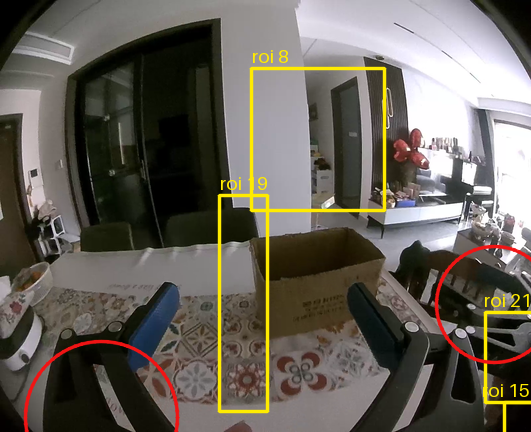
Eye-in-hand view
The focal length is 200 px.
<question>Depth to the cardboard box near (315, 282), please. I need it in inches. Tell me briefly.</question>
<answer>About 12.0 in.</answer>
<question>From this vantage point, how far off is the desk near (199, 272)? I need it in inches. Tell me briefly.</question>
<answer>Roughly 23.1 in.</answer>
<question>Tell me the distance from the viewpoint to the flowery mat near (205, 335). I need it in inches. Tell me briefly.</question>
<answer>Approximately 14.5 in.</answer>
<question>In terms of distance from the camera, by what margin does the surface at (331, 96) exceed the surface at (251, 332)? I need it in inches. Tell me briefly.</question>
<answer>Close to 99.6 in.</answer>
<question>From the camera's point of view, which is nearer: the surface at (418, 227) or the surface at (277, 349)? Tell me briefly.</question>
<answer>That's the surface at (277, 349).</answer>
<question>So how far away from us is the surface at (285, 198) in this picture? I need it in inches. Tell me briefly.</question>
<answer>60.3 in.</answer>
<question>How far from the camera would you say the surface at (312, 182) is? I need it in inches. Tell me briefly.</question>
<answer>Roughly 146.6 in.</answer>
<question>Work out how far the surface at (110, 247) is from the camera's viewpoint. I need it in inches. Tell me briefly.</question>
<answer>Its depth is about 29.4 in.</answer>
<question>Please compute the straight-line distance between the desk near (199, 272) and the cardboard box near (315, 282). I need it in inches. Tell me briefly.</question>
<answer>roughly 15.7 in</answer>
